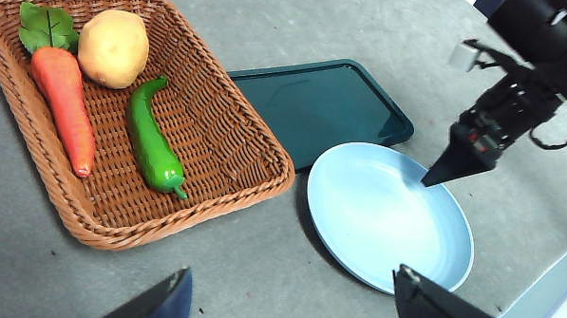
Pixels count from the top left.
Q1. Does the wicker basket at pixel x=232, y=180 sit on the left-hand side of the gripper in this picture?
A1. Yes

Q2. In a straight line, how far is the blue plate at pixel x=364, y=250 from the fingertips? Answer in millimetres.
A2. 325 mm

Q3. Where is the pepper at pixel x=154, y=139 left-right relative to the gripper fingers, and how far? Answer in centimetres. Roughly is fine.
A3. 13 cm to the left

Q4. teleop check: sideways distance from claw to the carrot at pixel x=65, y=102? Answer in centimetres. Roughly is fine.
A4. 20 cm to the left

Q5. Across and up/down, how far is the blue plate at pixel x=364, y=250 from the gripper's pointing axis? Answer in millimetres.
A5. 72 mm to the right; 141 mm down

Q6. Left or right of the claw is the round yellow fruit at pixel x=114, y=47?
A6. Left

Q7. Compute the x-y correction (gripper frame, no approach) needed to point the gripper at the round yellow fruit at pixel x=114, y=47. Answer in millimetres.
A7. 171 mm to the left; 57 mm up

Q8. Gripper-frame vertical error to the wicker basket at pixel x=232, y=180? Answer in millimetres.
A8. 67 mm down

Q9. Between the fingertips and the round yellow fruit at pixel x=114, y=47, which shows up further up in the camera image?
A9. The round yellow fruit at pixel x=114, y=47

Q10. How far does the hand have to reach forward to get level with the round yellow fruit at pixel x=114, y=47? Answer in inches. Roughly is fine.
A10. 12 in

